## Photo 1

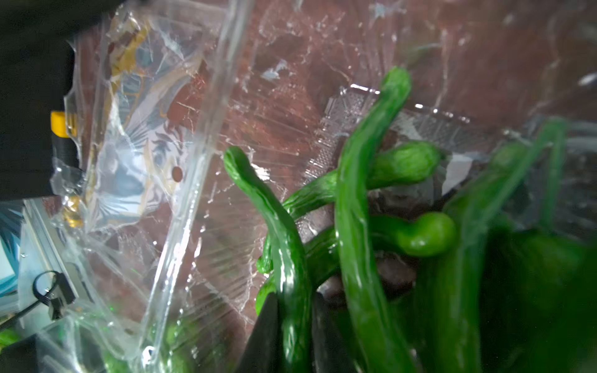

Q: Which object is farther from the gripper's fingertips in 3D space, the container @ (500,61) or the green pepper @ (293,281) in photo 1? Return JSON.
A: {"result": "container"}
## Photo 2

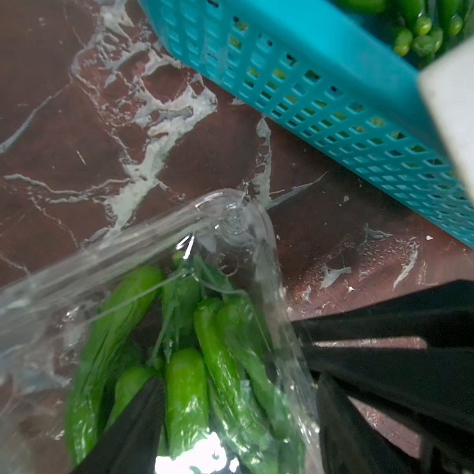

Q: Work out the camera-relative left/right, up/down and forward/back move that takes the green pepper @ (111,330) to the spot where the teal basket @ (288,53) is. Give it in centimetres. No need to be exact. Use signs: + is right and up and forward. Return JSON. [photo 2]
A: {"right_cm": 8, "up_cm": 11, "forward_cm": -3}
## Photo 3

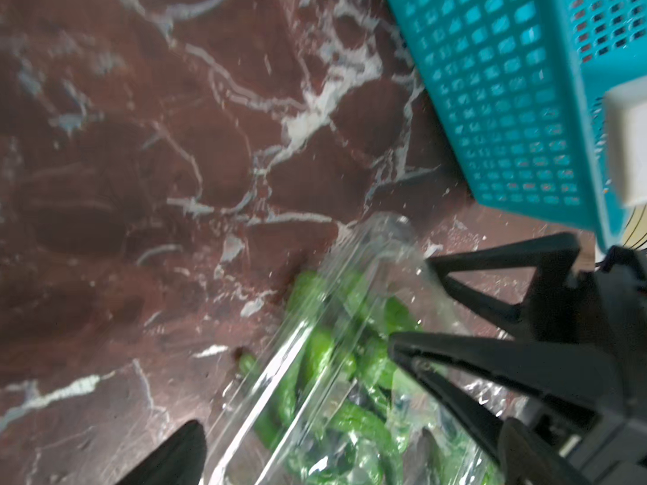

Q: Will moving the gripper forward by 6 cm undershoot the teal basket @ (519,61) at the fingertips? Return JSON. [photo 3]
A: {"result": true}
